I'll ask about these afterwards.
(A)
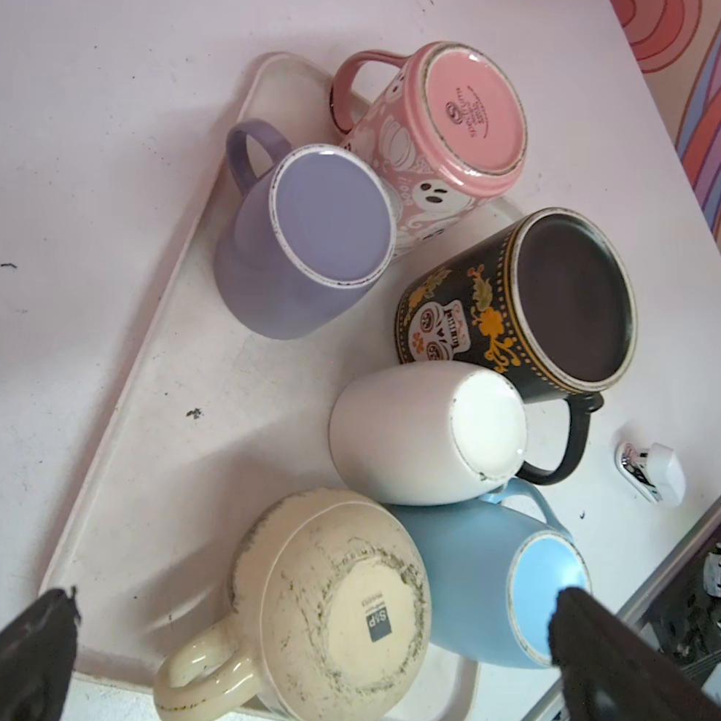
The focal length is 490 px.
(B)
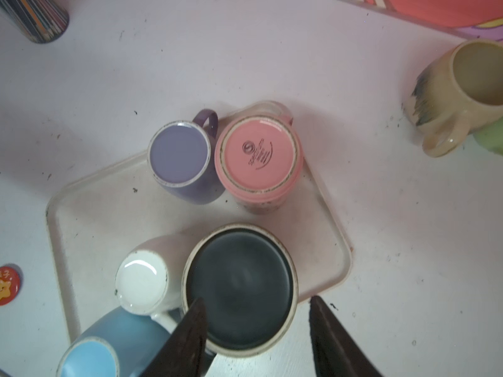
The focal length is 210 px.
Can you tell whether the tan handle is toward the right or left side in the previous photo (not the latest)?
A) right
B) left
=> B
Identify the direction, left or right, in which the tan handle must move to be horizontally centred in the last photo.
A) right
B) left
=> B
